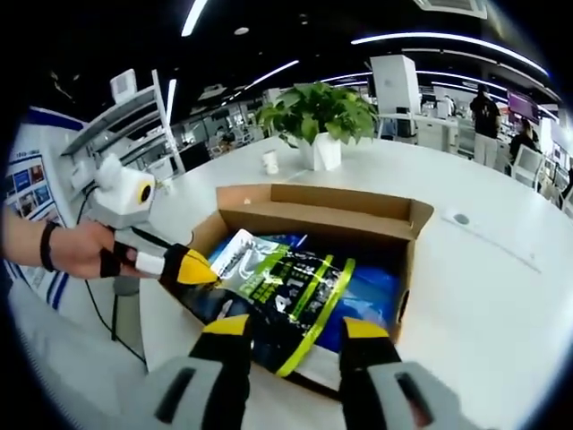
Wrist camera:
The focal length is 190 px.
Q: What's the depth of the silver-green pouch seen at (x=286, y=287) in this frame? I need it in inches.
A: 6.4
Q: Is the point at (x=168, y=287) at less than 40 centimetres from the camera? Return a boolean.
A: True
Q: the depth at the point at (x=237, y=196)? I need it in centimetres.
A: 33.8
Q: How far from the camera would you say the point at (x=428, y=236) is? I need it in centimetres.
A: 26.6
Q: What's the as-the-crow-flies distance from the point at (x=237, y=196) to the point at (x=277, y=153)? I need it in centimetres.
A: 69.2
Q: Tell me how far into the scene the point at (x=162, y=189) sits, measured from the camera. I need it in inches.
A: 43.1
